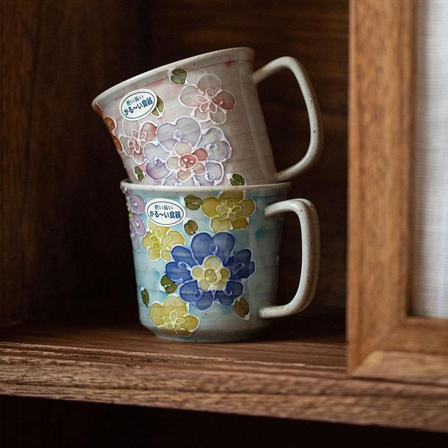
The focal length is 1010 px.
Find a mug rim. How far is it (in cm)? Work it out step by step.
Position in the image: (204, 188)
Edges: (122, 188), (290, 187)
Size in pixels = √((290 - 122)² + (188 - 187)²) = 168 px
Actual size ≈ 8.9 cm
Depth = focal length · actual size / size in pixels = 1010 · 8.9 / 168 = 53.5 cm
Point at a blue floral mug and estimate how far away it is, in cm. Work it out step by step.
Position in the image: (215, 258)
Edges: (134, 260), (318, 255)
Size in pixels = √((318 - 134)² + (260 - 255)²) = 184 px
Actual size ≈ 9.8 cm
Depth = focal length · actual size / size in pixels = 1010 · 9.8 / 184 = 53.8 cm
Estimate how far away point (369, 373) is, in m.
0.461
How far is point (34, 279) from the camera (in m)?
0.588
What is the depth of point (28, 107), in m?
0.573
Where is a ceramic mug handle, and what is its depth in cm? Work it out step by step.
Position in the image: (309, 107)
Edges: (287, 56), (309, 167)
Size in pixels = √((309 - 287)² + (167 - 56)²) = 113 px
Actual size ≈ 6.3 cm
Depth = focal length · actual size / size in pixels = 1010 · 6.3 / 113 = 56.3 cm
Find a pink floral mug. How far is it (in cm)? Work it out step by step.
Position in the image: (203, 122)
Edges: (106, 122), (319, 121)
Size in pixels = √((319 - 106)² + (122 - 121)²) = 213 px
Actual size ≈ 11.3 cm
Depth = focal length · actual size / size in pixels = 1010 · 11.3 / 213 = 53.6 cm
